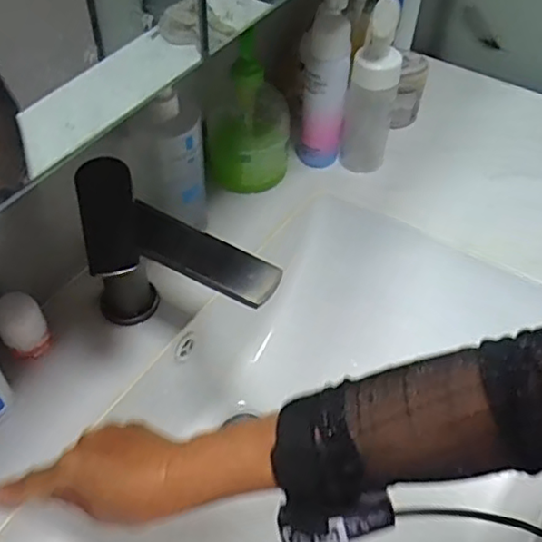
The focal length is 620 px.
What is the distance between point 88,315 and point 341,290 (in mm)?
259

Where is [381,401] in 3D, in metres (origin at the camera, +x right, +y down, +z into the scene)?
(0.059, 0.070, 0.338)

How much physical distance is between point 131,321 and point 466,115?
48.6 cm

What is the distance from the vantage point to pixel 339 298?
651 mm

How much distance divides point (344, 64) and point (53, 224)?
1.035 ft

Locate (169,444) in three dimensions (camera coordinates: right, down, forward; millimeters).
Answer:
(-66, 113, 400)

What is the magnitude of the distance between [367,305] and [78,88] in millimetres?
431

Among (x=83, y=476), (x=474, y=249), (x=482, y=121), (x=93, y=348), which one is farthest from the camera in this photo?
(x=482, y=121)

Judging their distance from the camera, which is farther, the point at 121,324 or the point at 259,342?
the point at 259,342

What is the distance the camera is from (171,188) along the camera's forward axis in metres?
0.560

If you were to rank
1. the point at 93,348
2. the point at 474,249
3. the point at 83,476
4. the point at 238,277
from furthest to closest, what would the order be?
the point at 474,249 > the point at 93,348 > the point at 238,277 > the point at 83,476

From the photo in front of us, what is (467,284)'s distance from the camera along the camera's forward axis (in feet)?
2.048

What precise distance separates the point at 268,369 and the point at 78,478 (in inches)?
11.54

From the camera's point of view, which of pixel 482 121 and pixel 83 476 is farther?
pixel 482 121

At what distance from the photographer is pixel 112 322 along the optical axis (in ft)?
1.800

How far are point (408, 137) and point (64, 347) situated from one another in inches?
17.79

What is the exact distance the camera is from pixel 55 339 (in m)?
0.527

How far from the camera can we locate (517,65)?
813 millimetres

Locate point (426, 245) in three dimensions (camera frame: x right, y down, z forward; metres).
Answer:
(0.154, -0.025, 0.634)

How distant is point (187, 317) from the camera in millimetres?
570

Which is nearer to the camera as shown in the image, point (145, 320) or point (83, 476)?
point (83, 476)

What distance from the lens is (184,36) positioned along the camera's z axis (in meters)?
0.871

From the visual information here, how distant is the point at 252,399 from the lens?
652mm
